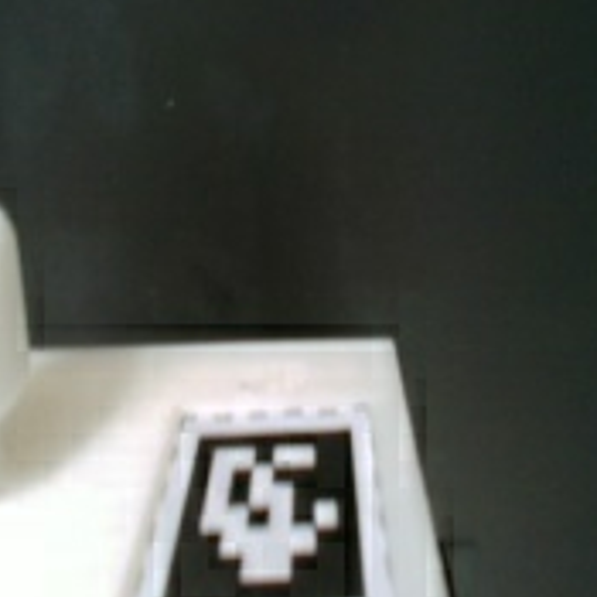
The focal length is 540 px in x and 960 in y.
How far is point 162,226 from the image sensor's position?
0.475ft

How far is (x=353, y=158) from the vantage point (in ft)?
0.454

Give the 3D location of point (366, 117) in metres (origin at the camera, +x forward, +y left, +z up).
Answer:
(0.136, -0.017, 0.026)

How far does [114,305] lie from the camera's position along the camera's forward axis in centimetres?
15.0

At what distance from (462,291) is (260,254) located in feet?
0.179

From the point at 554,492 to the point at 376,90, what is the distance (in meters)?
0.084

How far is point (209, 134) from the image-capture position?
0.139 metres

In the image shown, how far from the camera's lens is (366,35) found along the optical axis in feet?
0.434

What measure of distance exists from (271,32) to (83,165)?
0.173 feet

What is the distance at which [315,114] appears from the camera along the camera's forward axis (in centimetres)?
13.7

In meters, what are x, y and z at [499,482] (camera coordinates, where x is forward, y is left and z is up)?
(0.154, -0.058, -0.030)

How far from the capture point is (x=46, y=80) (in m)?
0.139

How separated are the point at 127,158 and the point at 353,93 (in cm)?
5.9

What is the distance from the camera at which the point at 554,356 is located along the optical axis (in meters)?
0.146

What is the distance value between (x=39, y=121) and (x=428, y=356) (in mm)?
108

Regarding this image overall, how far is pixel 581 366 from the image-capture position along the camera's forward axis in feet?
0.479

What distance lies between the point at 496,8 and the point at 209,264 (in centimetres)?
8.2

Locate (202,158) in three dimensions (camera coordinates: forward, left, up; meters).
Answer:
(0.140, 0.025, 0.020)
